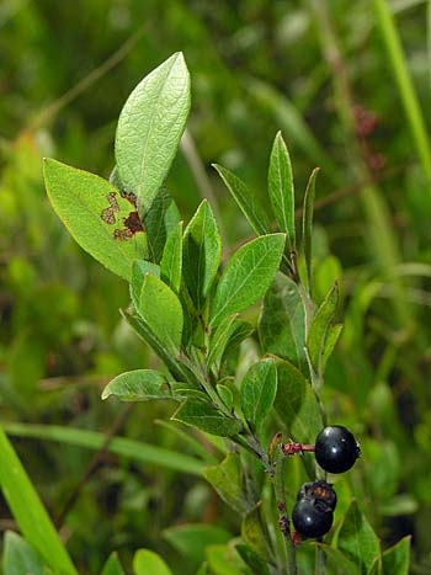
Side to side, the width of the berry cluster at pixel (322, 491) is about 0.009 metres.
The distance separating the berry cluster at pixel (322, 491) and the small black blueberry at pixel (336, 448) is roughly 0.011 metres.
The maximum extent of the berry cluster at pixel (322, 491) is roughly 0.019 metres.
The distance between the lens and the berry cluster at pixel (322, 491) is 0.248 metres.
The small black blueberry at pixel (336, 448) lies at roughly 0.241 metres from the camera.
